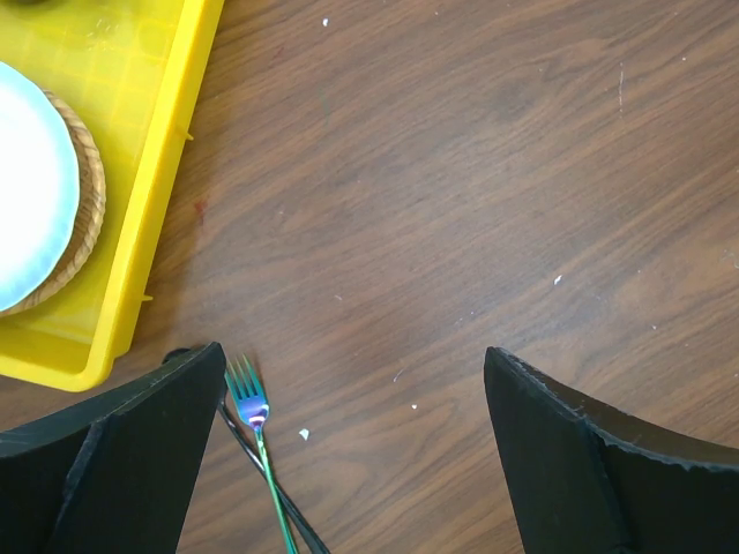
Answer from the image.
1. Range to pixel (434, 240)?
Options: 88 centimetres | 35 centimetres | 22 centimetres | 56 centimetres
35 centimetres
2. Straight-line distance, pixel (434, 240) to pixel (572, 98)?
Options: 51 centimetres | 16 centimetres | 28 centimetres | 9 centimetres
16 centimetres
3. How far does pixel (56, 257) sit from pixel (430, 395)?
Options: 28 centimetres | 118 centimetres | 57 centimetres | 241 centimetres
28 centimetres
